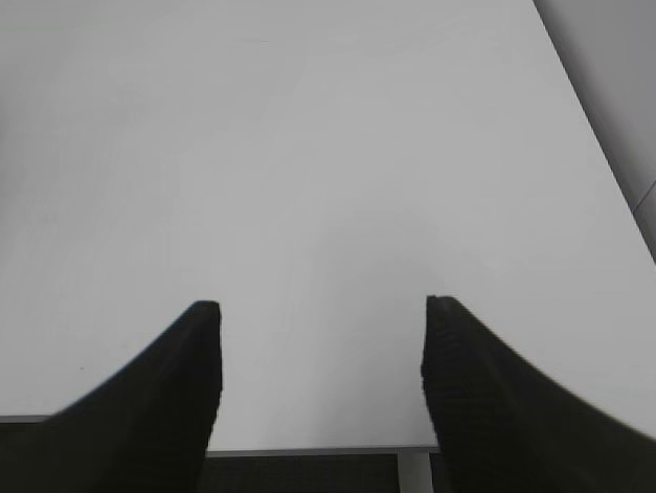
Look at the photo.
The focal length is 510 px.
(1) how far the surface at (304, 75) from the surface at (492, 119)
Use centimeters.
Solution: 20.2
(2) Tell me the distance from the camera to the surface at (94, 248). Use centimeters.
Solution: 42.3
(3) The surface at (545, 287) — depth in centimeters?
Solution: 40.7
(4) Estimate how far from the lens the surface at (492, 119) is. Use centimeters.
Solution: 51.6
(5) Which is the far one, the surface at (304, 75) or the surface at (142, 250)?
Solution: surface at (304, 75)
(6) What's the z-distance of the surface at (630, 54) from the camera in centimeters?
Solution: 50.9
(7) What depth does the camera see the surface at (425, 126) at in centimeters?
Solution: 51.0
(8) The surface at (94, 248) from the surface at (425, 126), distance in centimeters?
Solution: 32.5
